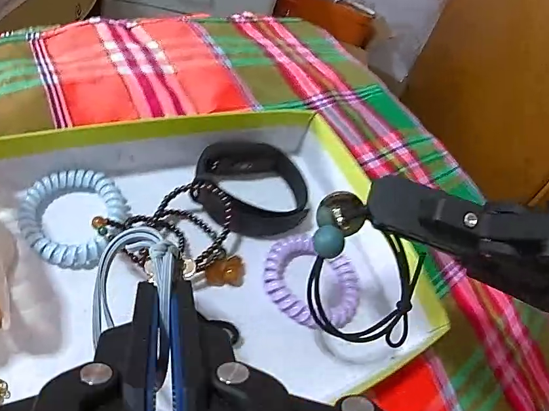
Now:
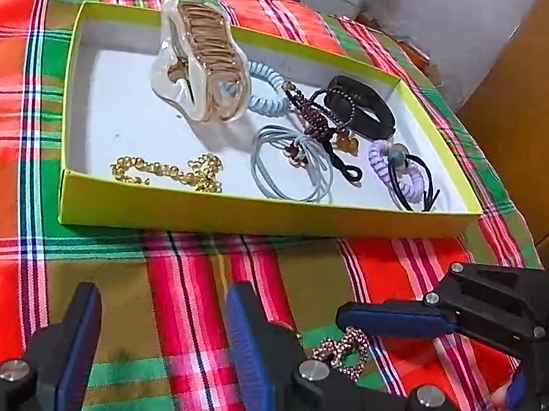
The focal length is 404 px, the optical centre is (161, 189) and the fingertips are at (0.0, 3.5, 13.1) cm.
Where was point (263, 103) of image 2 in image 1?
[74, 254]
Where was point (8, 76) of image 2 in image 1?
out of view
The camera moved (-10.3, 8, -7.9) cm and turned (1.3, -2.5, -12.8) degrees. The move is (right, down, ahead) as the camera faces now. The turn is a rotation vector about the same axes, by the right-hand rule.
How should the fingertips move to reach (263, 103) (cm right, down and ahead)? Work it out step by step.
Same point in image 1: (74, 254)
Lens distortion: small
With the camera's turn undone = (74, 254) rotated by (-1.3, 2.5, 12.8) degrees = (79, 244)
Parallax in x = 79 - 263 = -184 px
Pixels from centre = 79 - 161 = -82 px
Depth = (focal length · move right - pixels from centre · move ahead) / parallax = (404 · (-10.3) - (-82) · (-7.9)) / (-184) = (-4161.2 - 647.8) / (-184) = -4809 / (-184) = 26.1 cm
Right of the camera ≈ 6.9 cm
Down from the camera ≈ -5.8 cm
Offset = (right, down, depth) - fingertips = (6.9, -5.8, 26.1) - (0.0, 3.5, 13.1) = (6.9, -9.3, 13.0) cm
Would closing now pinch that exact spot? no
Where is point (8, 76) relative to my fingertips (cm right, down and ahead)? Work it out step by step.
Same point in image 1: out of view, so can't triangulate
Depth ≈ 21.9 cm
Right of the camera ≈ -9.0 cm
Down from the camera ≈ -6.6 cm
Offset = (right, down, depth) - fingertips = (-9.0, -6.6, 21.9) - (0.0, 3.5, 13.1) = (-9.0, -10.1, 8.8) cm
Would closing now pinch that exact spot? no
